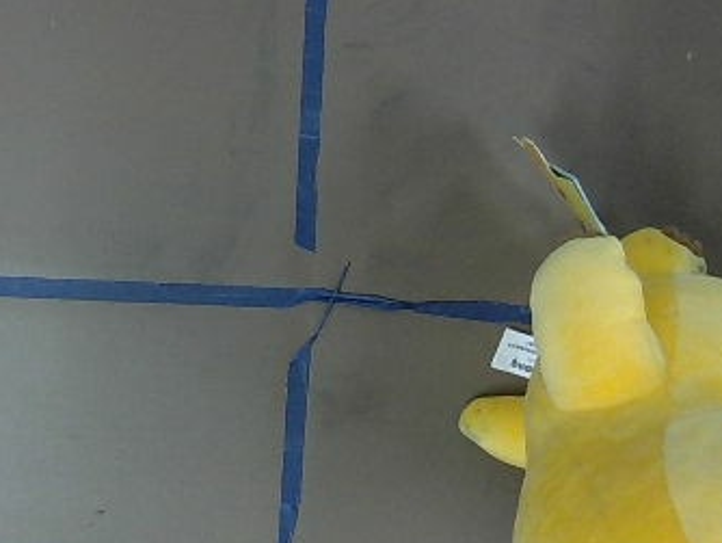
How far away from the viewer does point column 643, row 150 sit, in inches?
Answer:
It's about 19.3 inches away.
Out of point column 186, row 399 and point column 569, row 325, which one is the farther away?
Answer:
Point column 186, row 399, by depth.
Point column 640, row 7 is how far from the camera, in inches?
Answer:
The depth is 19.1 inches.
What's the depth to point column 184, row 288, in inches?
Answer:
Around 18.4 inches.
